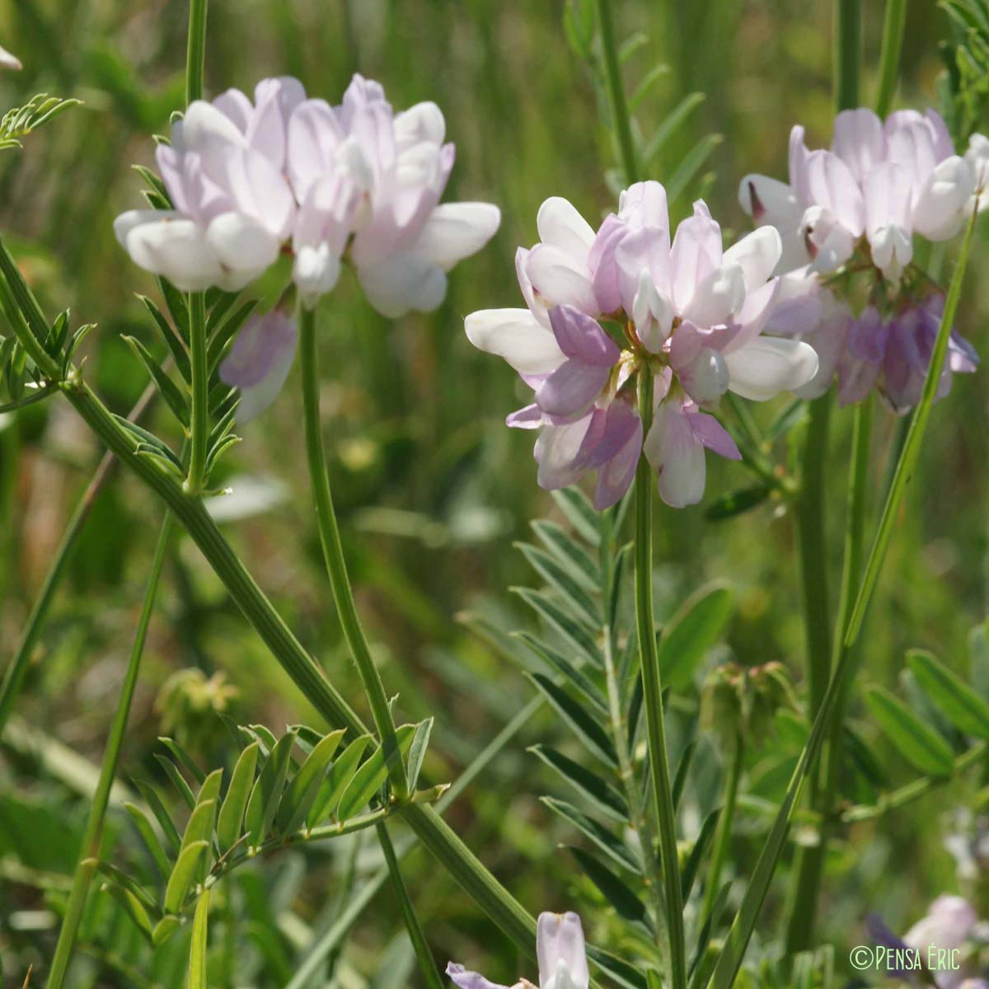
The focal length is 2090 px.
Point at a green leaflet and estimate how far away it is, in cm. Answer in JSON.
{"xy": [693, 633], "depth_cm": 28.2}
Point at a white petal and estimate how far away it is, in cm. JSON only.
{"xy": [676, 457], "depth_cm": 19.9}
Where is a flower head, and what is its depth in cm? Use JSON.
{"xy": [310, 197], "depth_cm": 19.3}
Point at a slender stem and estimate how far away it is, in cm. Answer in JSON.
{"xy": [835, 731], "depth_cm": 25.7}
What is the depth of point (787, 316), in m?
0.226
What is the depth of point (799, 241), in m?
0.232
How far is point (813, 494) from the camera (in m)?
0.269
